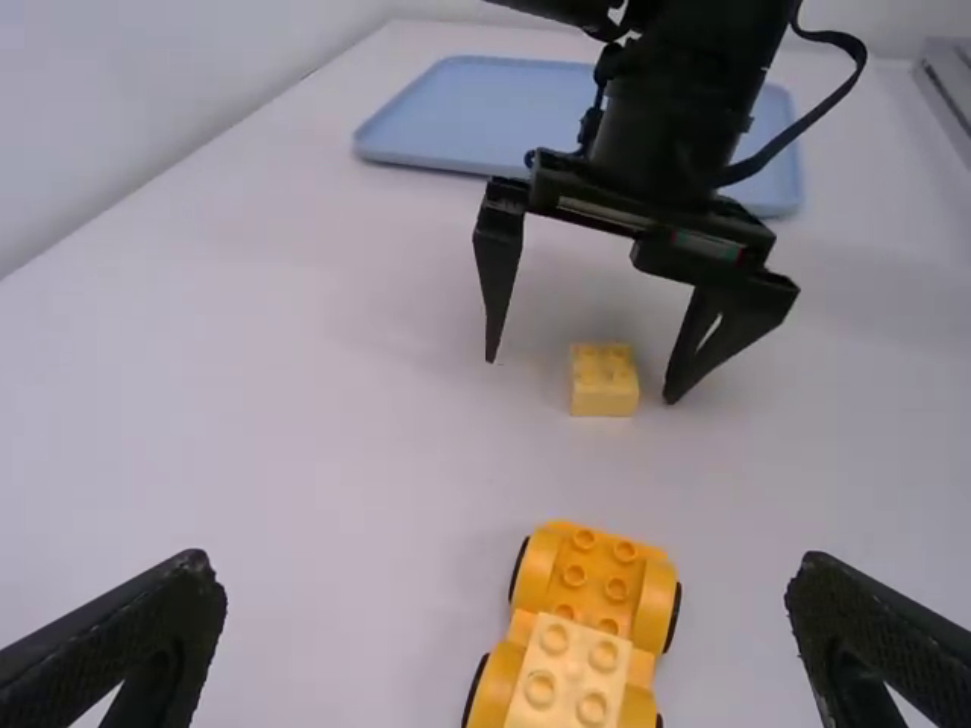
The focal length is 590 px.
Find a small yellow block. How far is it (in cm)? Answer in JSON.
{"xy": [603, 379], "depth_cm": 29.9}
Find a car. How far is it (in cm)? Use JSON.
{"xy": [606, 577], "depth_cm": 22.3}
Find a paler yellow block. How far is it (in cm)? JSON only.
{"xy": [568, 675], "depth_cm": 18.0}
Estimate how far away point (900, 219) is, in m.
0.45
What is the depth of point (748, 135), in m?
0.54
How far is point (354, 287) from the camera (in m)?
0.38
